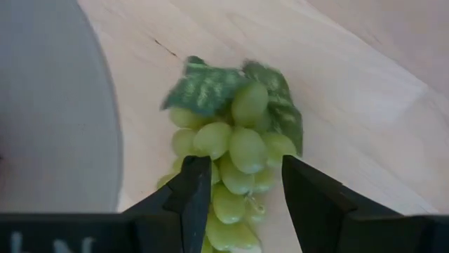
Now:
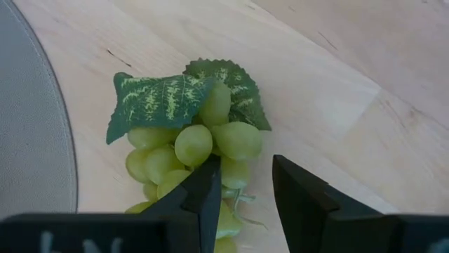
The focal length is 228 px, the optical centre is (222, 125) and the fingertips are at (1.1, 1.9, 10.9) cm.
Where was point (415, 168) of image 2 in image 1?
out of view
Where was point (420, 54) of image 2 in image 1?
out of view
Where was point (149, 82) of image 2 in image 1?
[202, 70]
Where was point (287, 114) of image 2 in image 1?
[324, 105]
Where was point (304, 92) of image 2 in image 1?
[343, 86]
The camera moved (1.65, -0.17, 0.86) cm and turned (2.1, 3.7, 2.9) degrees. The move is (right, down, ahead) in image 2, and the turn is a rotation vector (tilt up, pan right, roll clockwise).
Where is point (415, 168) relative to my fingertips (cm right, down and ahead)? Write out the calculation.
Match in image 1: out of view, so can't triangulate
Depth by eye ~ 12.4 cm
Right of the camera ~ 10.7 cm
Down from the camera ~ 2.3 cm
From the fingertips = (right, down, depth) - fingertips = (10.7, 2.3, 12.4) - (1.1, 1.9, 10.9) = (9.6, 0.4, 1.5) cm
If I closed now, would that point be between the fingertips? no
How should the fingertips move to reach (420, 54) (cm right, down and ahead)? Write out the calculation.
Match in image 1: out of view, so can't triangulate
Depth by eye ~ 11.9 cm
Right of the camera ~ 10.5 cm
Down from the camera ~ -3.8 cm
From the fingertips = (right, down, depth) - fingertips = (10.5, -3.8, 11.9) - (1.1, 1.9, 10.9) = (9.4, -5.7, 1.0) cm
If I closed now, would that point be between the fingertips? no
